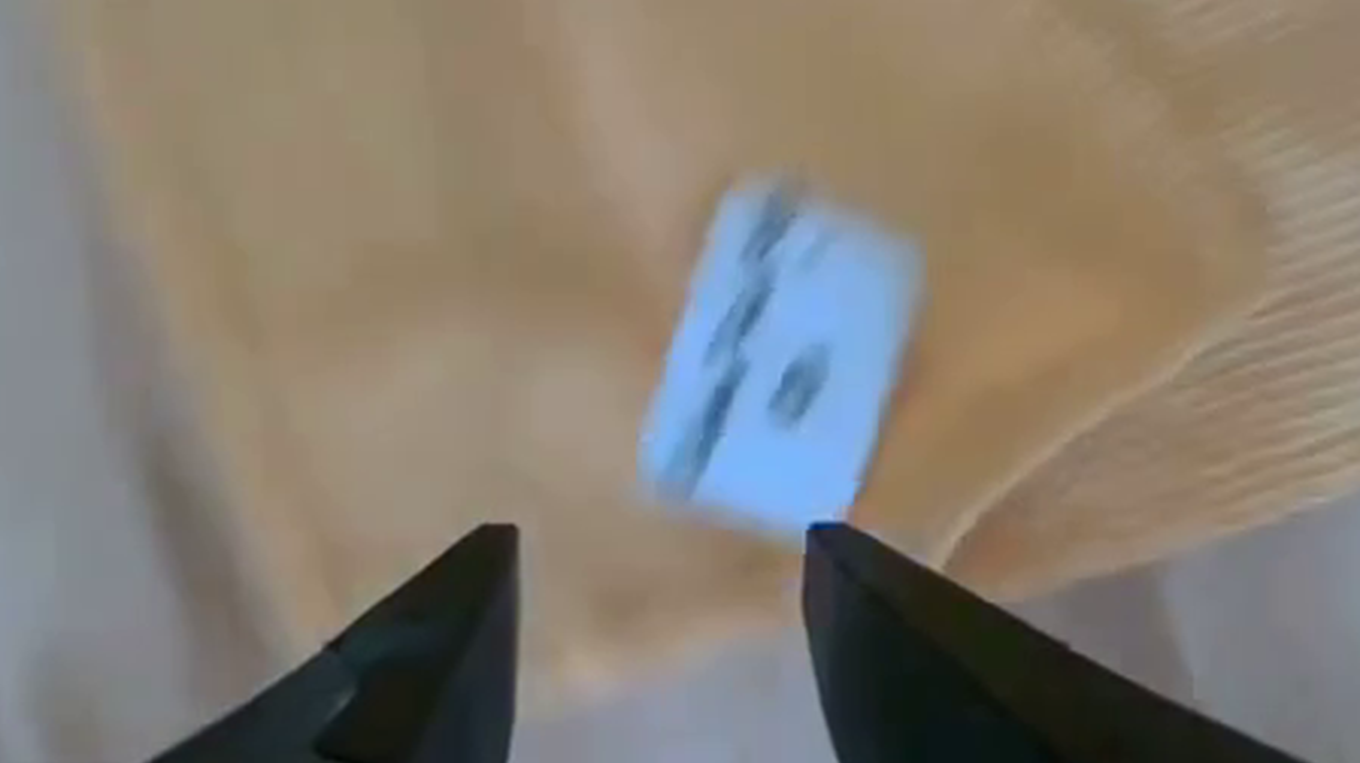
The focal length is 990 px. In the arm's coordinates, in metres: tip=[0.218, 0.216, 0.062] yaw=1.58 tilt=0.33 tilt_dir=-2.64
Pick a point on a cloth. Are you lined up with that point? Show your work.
Cloth: pixel (443, 62)
Where the gripper would land: (703, 477)
Error right in the picture ~ -0.047 m
Error up in the picture ~ 0.074 m
Picture right, in the arm's axes = (cos(yaw), sin(yaw)) = (cos(1.58), sin(1.58)) = (-0.009, 1.000)
Picture up, in the arm's axes = (-sin(yaw), cos(yaw)) = (-1.000, -0.009)
Move = error right * picture right + error up * picture up = -0.047 * (-0.009, 1.000) + 0.074 * (-1.000, -0.009) = (-0.074, -0.048) m
New position = tip + move = (0.218, 0.216) + (-0.074, -0.048) = (0.144, 0.168) m
Distance to move = sqrt((-0.074)**2 + (-0.048)**2) = 0.088 m
Lined up (within 0.02 m)? 0.088 >= 0.02, so no
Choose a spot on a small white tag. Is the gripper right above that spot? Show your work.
Small white tag: pixel (807, 292)
Where the gripper would land: (703, 477)
Error right in the picture ~ 0.017 m
Error up in the picture ~ 0.033 m
Picture right, in the arm's axes = (cos(yaw), sin(yaw)) = (cos(1.58), sin(1.58)) = (-0.009, 1.000)
Picture up, in the arm's axes = (-sin(yaw), cos(yaw)) = (-1.000, -0.009)
Move = error right * picture right + error up * picture up = 0.017 * (-0.009, 1.000) + 0.033 * (-1.000, -0.009) = (-0.033, 0.017) m
New position = tip + move = (0.218, 0.216) + (-0.033, 0.017) = (0.185, 0.233) m
Distance to move = sqrt((-0.033)**2 + 0.017**2) = 0.037 m
Lined up (within 0.02 m)? 0.037 >= 0.02, so no
